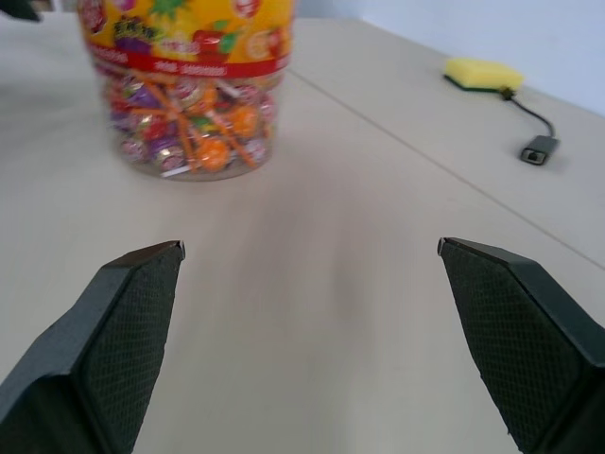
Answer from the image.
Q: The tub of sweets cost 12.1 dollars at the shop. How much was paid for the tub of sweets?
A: It cost 12.1 dollars.
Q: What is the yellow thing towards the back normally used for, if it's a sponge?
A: Cleaning or wiping surfaces
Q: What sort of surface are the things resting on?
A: A pale, smooth tabletop
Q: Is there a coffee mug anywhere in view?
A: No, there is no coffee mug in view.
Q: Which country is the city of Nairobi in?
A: Kenya
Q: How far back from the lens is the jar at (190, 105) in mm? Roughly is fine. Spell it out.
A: Two hundred twenty-three millimetres.
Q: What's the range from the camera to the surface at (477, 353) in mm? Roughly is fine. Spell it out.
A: Eighty-three millimetres.
